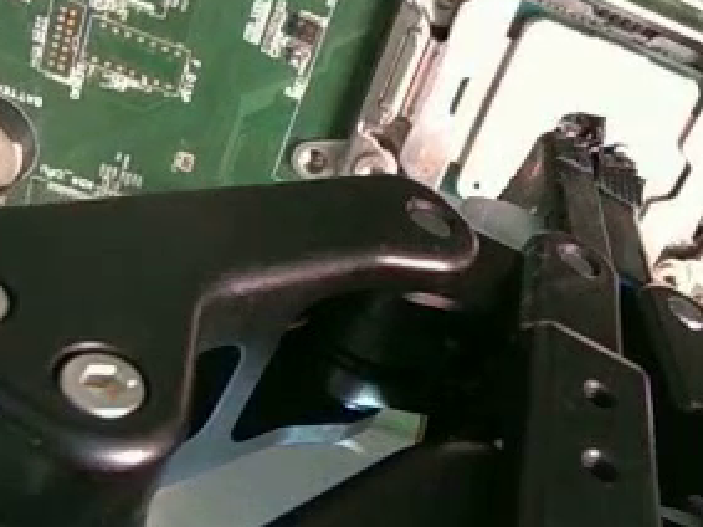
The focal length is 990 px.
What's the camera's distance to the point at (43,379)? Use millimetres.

About 75 millimetres

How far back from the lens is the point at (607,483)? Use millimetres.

About 81 millimetres

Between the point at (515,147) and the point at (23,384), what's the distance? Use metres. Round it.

About 0.14 metres

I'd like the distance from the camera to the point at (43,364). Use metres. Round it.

About 0.08 metres

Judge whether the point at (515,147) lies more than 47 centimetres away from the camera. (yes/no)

No

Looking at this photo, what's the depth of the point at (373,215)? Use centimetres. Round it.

About 11 centimetres

